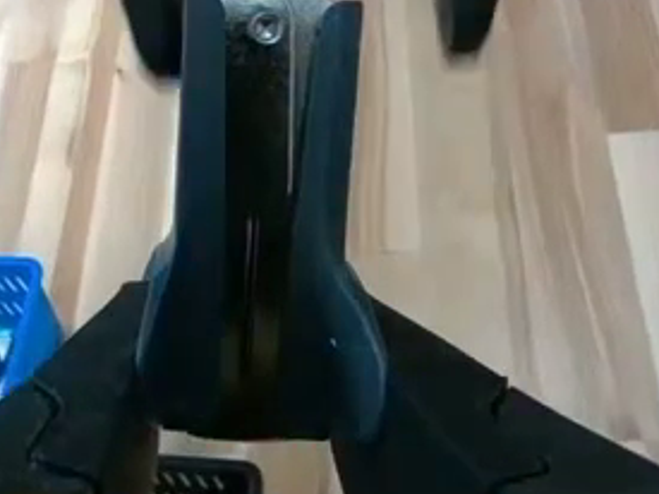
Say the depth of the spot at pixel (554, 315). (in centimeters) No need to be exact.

37 centimeters

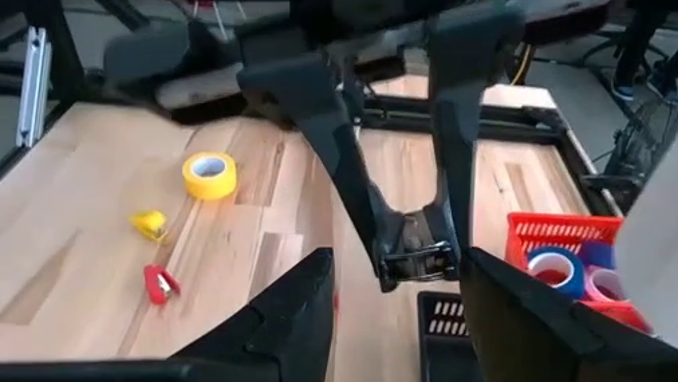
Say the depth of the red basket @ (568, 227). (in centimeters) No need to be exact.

46 centimeters

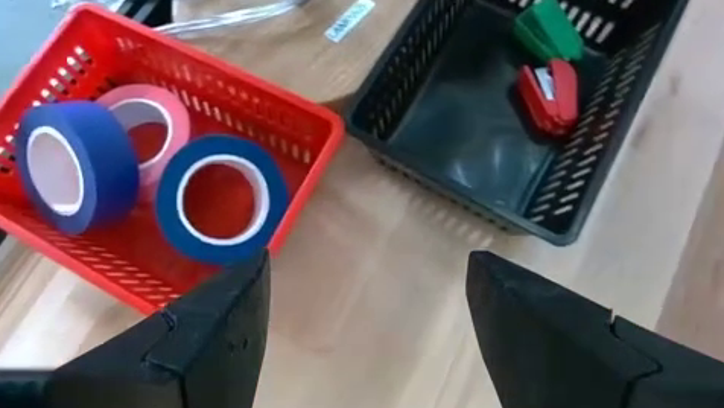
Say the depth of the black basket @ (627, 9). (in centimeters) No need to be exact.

27 centimeters

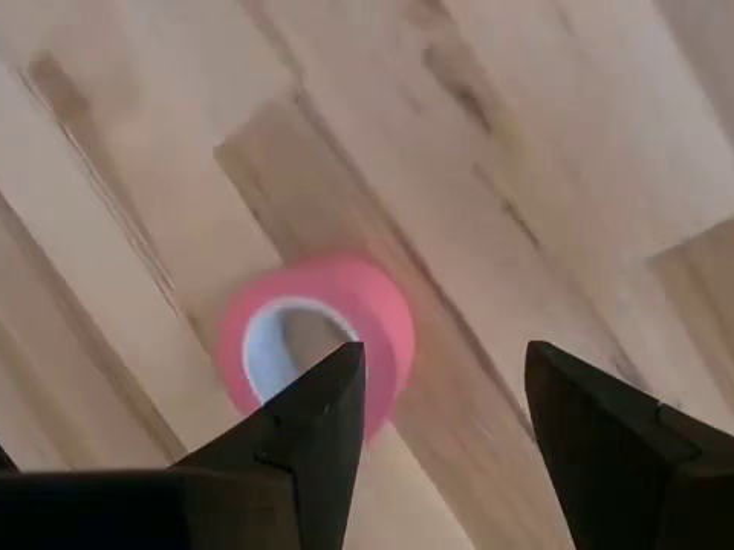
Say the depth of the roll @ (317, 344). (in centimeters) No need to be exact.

17 centimeters

